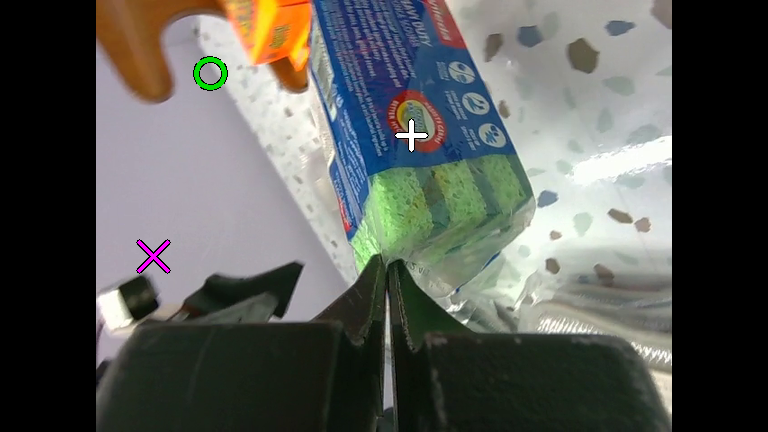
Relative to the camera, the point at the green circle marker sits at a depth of 72.4 cm.
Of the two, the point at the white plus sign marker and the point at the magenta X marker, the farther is the point at the magenta X marker.
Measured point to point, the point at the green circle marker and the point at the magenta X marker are 38.5 cm apart.
